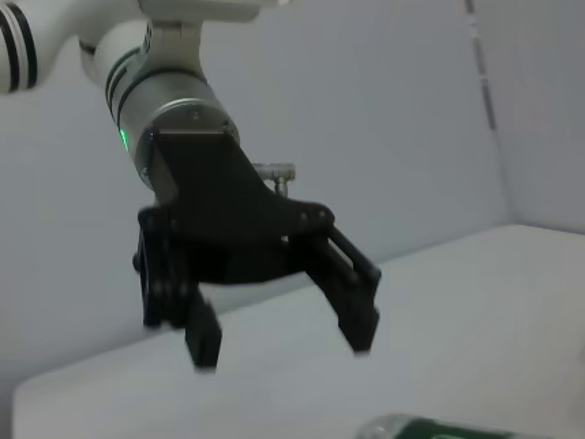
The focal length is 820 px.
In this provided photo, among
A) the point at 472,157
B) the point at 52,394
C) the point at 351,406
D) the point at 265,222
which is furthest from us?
the point at 472,157

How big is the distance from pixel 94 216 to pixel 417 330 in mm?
365

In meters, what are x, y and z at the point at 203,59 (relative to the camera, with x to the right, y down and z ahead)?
(-0.095, -0.173, 0.880)

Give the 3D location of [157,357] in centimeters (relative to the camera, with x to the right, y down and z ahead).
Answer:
(-13.5, 13.9, 82.4)

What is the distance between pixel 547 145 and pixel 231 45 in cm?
35.7

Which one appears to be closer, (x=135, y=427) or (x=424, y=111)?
(x=135, y=427)

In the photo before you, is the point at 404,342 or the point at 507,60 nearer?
the point at 404,342

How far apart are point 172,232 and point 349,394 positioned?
1.011 feet

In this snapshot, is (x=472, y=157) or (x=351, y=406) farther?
(x=472, y=157)

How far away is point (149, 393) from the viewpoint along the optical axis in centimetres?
72.6

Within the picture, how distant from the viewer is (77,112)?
2.791 ft

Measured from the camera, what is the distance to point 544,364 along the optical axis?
23.62 inches

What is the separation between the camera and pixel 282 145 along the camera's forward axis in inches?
36.33

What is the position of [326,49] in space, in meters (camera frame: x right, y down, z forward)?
(0.038, -0.190, 0.920)

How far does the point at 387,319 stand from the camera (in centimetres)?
77.3

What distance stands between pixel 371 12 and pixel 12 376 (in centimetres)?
55.6

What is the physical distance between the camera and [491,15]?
93.0 cm

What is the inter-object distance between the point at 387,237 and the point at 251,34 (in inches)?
11.22

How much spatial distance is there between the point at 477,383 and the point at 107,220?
0.448 meters

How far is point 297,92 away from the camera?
91.8 cm

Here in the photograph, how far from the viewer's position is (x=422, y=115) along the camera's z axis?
967mm

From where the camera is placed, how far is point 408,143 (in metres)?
0.967

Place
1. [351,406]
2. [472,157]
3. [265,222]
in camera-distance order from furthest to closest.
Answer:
[472,157] → [351,406] → [265,222]
